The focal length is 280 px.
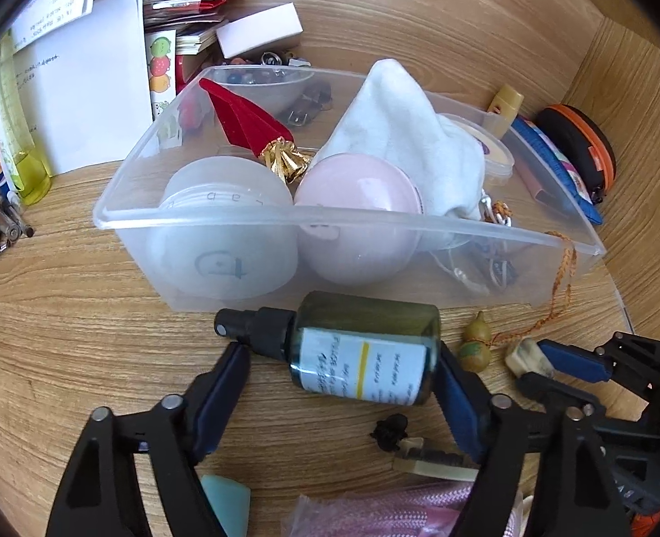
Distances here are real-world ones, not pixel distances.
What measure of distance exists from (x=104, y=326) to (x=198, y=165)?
0.10 meters

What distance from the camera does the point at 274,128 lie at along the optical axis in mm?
148

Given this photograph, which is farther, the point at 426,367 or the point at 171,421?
the point at 426,367

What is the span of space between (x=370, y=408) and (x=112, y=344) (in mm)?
137

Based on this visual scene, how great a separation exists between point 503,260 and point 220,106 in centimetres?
18.5

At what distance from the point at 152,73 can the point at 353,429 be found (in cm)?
27.3

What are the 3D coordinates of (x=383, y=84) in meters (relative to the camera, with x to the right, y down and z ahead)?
(0.027, -0.095, 0.118)

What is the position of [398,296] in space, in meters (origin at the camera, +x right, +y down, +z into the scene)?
(0.035, 0.014, 0.137)

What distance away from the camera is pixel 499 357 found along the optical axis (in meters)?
0.14

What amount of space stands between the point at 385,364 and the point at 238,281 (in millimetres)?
65

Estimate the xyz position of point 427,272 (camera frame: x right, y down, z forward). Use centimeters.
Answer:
(4.2, 0.1, 11.5)

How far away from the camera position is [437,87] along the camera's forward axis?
0.961ft

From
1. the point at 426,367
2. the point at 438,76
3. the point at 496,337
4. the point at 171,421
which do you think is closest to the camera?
the point at 171,421

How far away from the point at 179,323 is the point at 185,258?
5.4 cm

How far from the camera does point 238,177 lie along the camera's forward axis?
0.305 feet

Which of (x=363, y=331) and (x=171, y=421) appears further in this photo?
(x=363, y=331)

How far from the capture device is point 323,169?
11.6 centimetres

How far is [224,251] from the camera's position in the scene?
0.09 metres

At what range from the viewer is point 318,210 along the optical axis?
0.08 meters

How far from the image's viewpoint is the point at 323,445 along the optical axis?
0.345ft

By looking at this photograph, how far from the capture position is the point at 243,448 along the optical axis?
3.86 inches

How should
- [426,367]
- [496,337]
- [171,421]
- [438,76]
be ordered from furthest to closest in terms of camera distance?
[438,76]
[496,337]
[426,367]
[171,421]

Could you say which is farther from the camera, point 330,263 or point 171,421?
point 330,263
